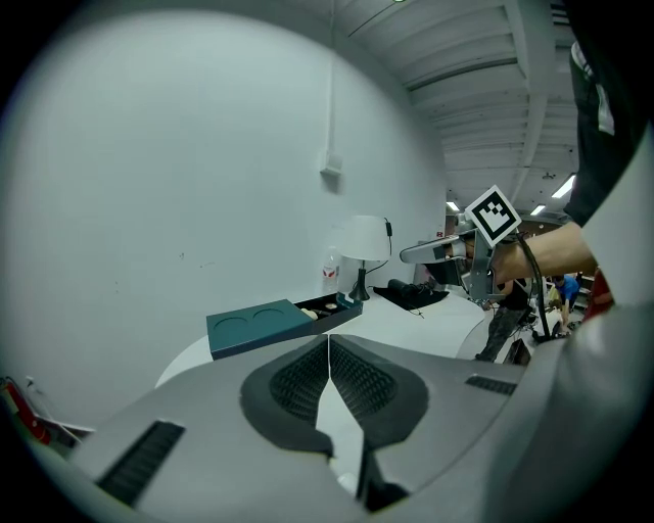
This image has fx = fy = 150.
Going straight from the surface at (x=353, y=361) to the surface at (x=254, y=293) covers 51.2 centimetres.
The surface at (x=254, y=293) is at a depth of 51.3 centimetres.
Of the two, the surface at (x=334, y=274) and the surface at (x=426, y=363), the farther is the surface at (x=334, y=274).
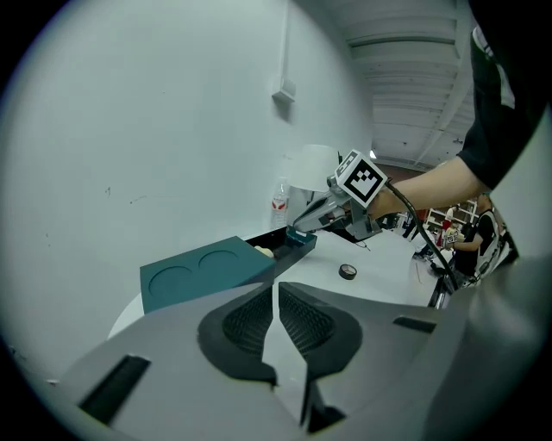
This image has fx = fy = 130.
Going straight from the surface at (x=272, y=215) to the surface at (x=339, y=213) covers 32.7 centimetres.
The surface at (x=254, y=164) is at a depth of 42.6 centimetres.
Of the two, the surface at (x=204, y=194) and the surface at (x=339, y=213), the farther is the surface at (x=204, y=194).
